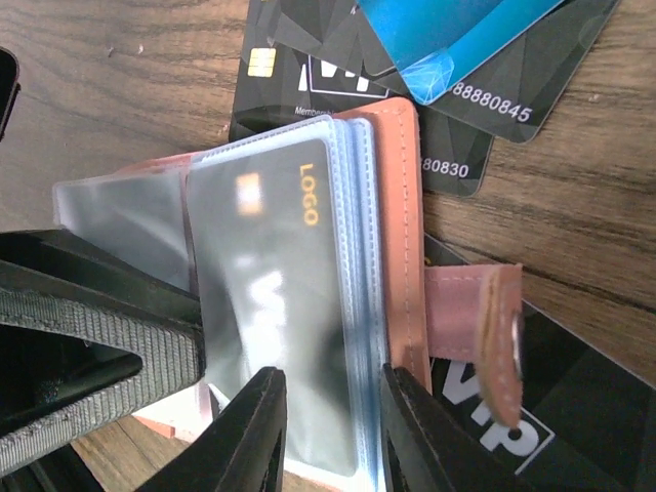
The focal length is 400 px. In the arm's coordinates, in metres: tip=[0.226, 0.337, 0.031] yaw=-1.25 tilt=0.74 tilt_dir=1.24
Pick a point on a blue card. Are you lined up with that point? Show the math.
Blue card: at (436, 41)
Going straight down, the gripper lands at: (340, 386)
Offset right in the picture ≈ 0.022 m
Offset up in the picture ≈ 0.081 m
Picture right, in the arm's axes = (cos(yaw), sin(yaw)) = (cos(-1.25), sin(-1.25)) = (0.315, -0.949)
Picture up, in the arm's axes = (-sin(yaw), cos(yaw)) = (0.949, 0.315)
Move = offset right · picture right + offset up · picture up = 0.022 · (0.315, -0.949) + 0.081 · (0.949, 0.315) = (0.084, 0.005) m
Goal = tip + move = (0.226, 0.337) + (0.084, 0.005) = (0.310, 0.342) m
Distance to move = √(0.084² + 0.005²) = 0.084 m
Lined up (within 0.02 m)? 0.084 ≥ 0.02, so no
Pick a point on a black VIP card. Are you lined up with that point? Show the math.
Black VIP card: at (586, 435)
Going straight down, the gripper lands at: (340, 386)
Offset right in the picture ≈ 0.051 m
Offset up in the picture ≈ -0.003 m
Picture right, in the arm's axes = (cos(yaw), sin(yaw)) = (cos(-1.25), sin(-1.25)) = (0.315, -0.949)
Picture up, in the arm's axes = (-sin(yaw), cos(yaw)) = (0.949, 0.315)
Move = offset right · picture right + offset up · picture up = 0.051 · (0.315, -0.949) + (-0.003) · (0.949, 0.315) = (0.013, -0.049) m
Goal = tip + move = (0.226, 0.337) + (0.013, -0.049) = (0.239, 0.288) m
Distance to move = √(0.013² + (-0.049)²) = 0.051 m
Lined up (within 0.02 m)? 0.051 ≥ 0.02, so no
